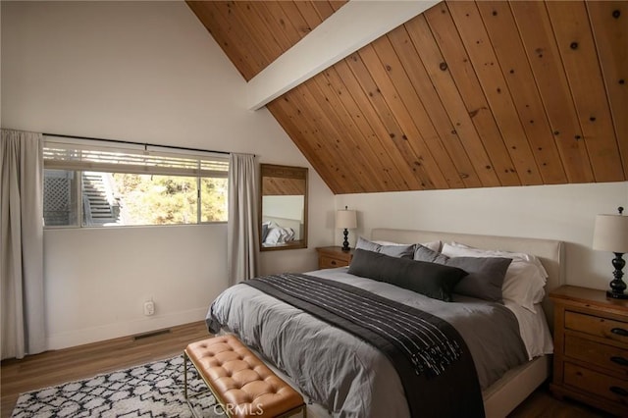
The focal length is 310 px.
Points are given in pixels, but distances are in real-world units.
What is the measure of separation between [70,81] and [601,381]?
4926 millimetres

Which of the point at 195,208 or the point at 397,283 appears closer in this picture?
the point at 397,283

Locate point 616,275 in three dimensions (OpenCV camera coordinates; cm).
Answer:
(213, 47, 219)

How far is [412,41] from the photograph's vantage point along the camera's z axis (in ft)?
7.73

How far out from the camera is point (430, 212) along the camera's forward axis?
3.56 m

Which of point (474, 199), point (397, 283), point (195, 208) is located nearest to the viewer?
point (397, 283)

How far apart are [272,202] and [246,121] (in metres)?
1.13

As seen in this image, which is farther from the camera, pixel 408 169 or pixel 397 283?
pixel 408 169

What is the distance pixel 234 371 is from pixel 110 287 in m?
2.18

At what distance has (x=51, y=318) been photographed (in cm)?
293

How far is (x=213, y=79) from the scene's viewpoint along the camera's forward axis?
12.5 ft

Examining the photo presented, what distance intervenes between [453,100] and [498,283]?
147cm

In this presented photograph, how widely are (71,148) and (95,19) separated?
1.34 metres

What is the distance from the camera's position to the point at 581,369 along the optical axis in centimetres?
212

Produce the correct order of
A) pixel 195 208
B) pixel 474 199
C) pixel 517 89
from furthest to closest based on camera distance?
pixel 195 208 > pixel 474 199 > pixel 517 89

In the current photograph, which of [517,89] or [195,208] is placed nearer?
[517,89]

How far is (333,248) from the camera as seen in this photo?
14.9 ft

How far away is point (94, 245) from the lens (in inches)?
123

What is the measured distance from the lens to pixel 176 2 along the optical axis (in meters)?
3.60

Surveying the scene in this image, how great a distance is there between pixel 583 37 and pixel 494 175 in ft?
4.33

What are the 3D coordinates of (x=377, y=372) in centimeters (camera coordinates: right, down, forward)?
(29, 74, 142)

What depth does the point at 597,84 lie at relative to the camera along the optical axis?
1929 millimetres

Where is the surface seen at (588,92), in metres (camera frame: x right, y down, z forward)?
(1.75, -0.74, 1.99)
